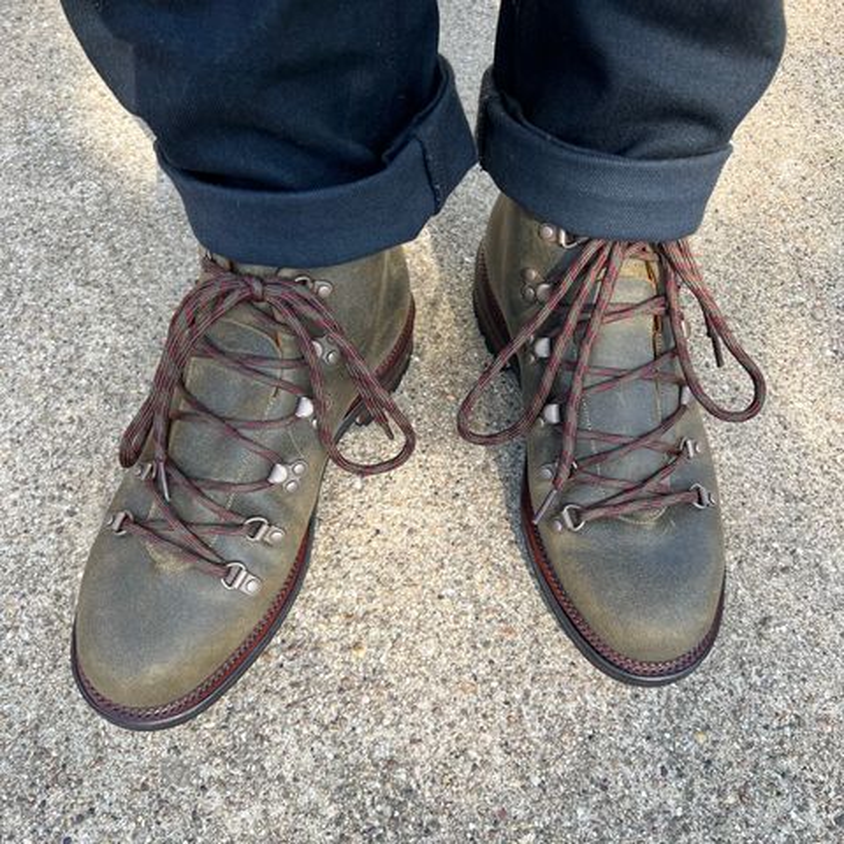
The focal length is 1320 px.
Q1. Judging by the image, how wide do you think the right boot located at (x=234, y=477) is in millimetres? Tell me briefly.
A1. The breadth of the right boot located at (x=234, y=477) is about 104 millimetres.

